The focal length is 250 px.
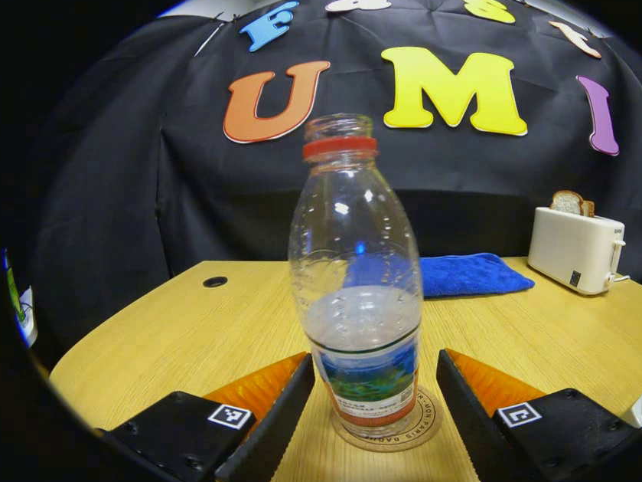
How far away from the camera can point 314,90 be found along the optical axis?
0.472m

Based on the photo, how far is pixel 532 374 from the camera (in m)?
0.128

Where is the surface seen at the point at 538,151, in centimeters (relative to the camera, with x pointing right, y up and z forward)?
(47.4, 25.8, 36.0)

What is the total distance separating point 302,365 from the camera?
12.4cm

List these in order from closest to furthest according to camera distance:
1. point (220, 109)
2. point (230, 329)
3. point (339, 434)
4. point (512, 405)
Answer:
point (512, 405) < point (339, 434) < point (230, 329) < point (220, 109)

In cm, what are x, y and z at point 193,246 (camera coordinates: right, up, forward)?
(-37.2, -0.9, 63.7)

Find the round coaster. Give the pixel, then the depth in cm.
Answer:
(428, 428), 10.9 cm

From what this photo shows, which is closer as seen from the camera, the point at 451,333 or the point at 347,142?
the point at 347,142

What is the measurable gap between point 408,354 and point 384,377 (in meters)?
0.017

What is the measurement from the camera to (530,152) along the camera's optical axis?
367 mm

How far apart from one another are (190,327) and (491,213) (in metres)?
0.601

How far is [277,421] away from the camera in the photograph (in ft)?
0.249

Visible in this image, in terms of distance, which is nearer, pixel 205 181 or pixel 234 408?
pixel 234 408

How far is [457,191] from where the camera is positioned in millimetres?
430

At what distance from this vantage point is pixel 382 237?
0.088m

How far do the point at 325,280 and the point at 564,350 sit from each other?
0.279 metres

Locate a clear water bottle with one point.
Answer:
(359, 284)

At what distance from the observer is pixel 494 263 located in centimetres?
37.1

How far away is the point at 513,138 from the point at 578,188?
250mm
